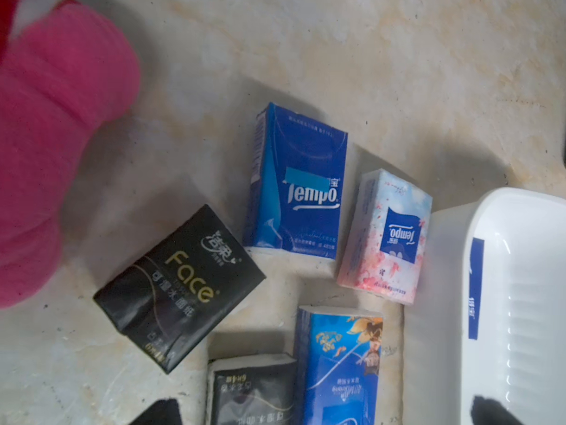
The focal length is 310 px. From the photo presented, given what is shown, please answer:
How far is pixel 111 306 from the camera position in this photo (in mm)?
144

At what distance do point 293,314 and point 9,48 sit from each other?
0.161m

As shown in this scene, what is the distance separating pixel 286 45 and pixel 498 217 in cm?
21.7

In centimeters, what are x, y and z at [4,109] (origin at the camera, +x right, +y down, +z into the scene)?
(-7.2, -2.5, 9.8)

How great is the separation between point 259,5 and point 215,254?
14.7 centimetres

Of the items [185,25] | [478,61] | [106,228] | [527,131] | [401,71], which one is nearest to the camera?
[106,228]

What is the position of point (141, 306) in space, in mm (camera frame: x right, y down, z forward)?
(-61, 40, 147)

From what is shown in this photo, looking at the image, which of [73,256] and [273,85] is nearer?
[73,256]

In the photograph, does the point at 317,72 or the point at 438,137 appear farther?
the point at 438,137

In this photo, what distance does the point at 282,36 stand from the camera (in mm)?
209

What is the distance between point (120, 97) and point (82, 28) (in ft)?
0.090

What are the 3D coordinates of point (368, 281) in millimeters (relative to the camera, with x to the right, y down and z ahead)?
(53, 40, 185)

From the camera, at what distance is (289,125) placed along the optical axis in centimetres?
17.3

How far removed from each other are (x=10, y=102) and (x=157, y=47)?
3.92 inches

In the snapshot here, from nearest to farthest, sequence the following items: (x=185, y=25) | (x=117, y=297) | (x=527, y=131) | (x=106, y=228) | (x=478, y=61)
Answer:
(x=117, y=297) < (x=106, y=228) < (x=185, y=25) < (x=478, y=61) < (x=527, y=131)

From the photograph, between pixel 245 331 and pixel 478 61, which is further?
pixel 478 61

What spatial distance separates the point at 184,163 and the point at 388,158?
14.3 centimetres

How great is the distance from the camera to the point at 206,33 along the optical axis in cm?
19.2

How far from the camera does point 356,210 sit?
0.690 ft

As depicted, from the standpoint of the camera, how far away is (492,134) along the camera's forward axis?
284mm

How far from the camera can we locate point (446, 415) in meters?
0.171

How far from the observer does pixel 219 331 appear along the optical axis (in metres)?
0.179

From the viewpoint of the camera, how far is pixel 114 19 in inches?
6.97
